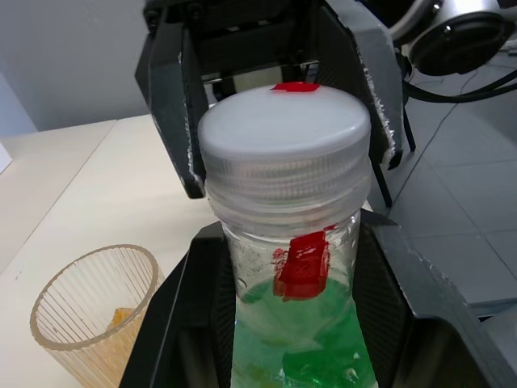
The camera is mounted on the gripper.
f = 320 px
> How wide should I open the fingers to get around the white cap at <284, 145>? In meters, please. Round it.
about 0.03 m
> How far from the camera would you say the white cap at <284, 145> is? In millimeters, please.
about 55 mm
